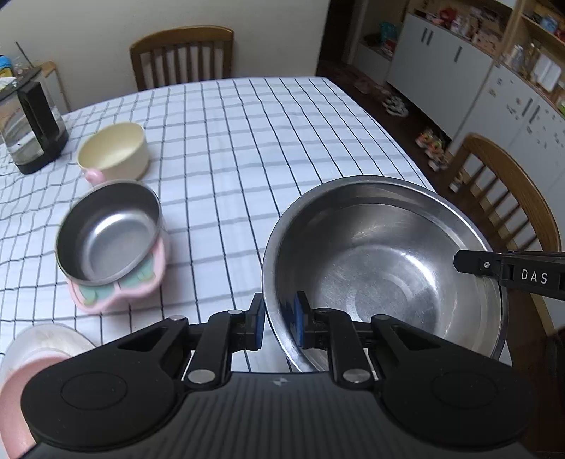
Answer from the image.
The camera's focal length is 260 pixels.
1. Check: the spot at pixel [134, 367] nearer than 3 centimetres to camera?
no
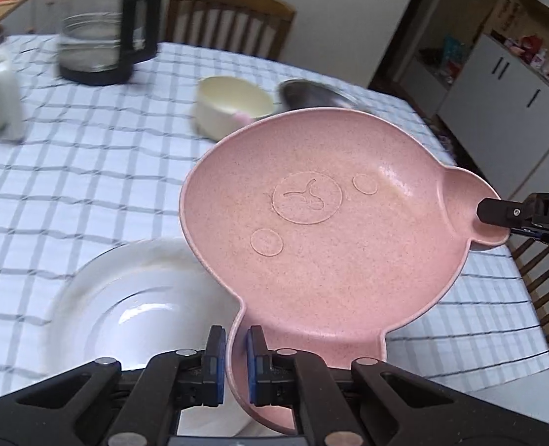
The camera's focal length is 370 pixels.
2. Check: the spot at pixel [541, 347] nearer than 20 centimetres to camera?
no
